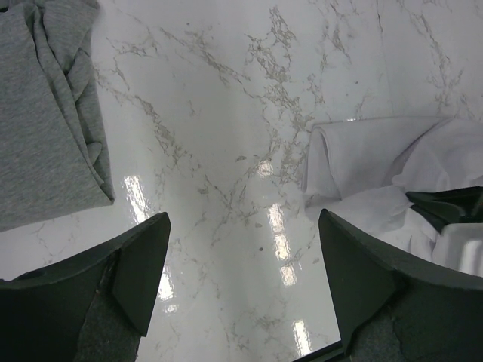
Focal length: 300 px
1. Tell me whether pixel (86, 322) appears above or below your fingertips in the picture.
below
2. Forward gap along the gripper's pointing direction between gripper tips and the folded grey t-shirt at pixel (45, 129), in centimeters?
13.8 cm
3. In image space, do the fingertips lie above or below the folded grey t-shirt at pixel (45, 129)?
below
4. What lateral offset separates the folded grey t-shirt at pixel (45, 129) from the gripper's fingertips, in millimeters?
191 mm left
